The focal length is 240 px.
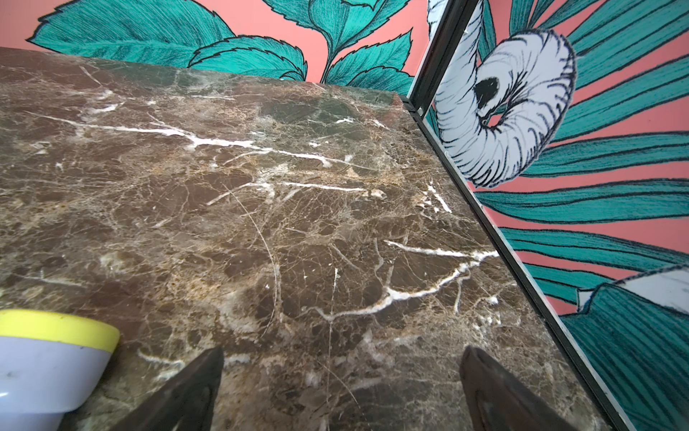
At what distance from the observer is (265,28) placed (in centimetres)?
34.3

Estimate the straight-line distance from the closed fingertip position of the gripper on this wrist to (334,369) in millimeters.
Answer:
68

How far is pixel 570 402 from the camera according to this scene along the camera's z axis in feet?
0.55

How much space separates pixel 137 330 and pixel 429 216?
0.25 m

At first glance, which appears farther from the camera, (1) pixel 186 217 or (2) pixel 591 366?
(2) pixel 591 366

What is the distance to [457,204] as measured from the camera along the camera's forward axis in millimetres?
270

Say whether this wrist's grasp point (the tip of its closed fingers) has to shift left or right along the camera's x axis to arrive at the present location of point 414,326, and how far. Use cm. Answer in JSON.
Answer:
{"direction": "right", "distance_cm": 5.3}

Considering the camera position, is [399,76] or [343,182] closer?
[343,182]

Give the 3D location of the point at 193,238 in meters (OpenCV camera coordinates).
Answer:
(-0.113, 0.012, 0.184)

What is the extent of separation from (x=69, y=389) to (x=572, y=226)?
393mm

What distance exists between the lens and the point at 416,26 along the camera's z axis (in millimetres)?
382

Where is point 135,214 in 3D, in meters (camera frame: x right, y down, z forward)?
(-0.159, -0.005, 0.186)

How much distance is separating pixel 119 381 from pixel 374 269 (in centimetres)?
16.9

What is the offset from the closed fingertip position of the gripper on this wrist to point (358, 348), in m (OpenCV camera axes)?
(0.011, 0.029, 0.067)

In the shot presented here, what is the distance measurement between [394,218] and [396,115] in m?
0.19

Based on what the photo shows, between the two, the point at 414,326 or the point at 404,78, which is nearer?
the point at 414,326

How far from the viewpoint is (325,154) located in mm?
276

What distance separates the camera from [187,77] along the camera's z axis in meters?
0.31

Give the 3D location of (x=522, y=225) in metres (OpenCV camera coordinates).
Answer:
(0.225, 0.004, 0.300)

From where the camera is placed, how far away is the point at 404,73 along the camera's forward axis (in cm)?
43.3

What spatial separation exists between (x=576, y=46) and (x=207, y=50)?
445 millimetres

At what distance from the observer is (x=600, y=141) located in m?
0.23

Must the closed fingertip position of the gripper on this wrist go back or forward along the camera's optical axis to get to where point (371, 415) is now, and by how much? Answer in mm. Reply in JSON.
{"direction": "forward", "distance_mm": 47}

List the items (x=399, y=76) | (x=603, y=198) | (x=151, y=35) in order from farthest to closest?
(x=399, y=76), (x=151, y=35), (x=603, y=198)

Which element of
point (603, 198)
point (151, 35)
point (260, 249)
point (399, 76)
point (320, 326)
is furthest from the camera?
point (399, 76)

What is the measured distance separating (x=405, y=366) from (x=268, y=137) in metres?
0.25

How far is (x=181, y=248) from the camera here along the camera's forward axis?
7.00 inches
